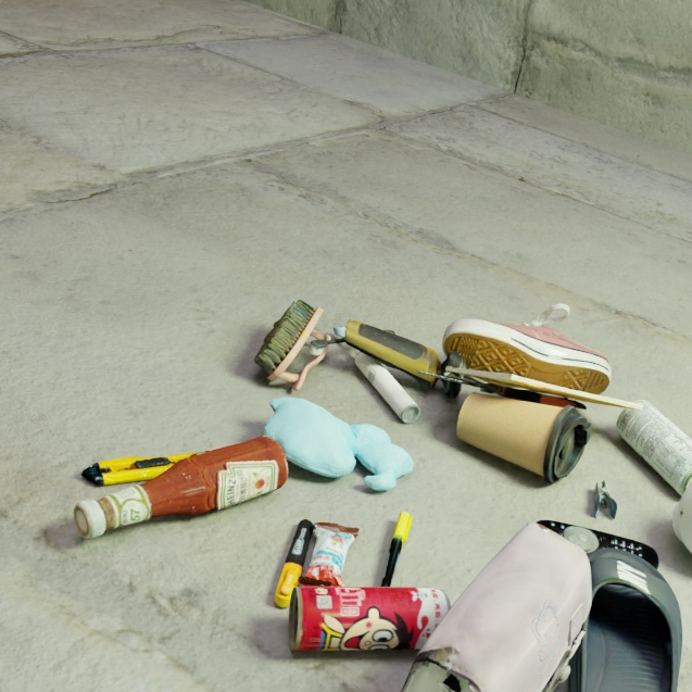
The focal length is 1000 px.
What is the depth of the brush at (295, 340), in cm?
124.1
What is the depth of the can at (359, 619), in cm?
85.6
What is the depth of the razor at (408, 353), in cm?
125.9
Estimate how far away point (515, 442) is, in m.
1.119
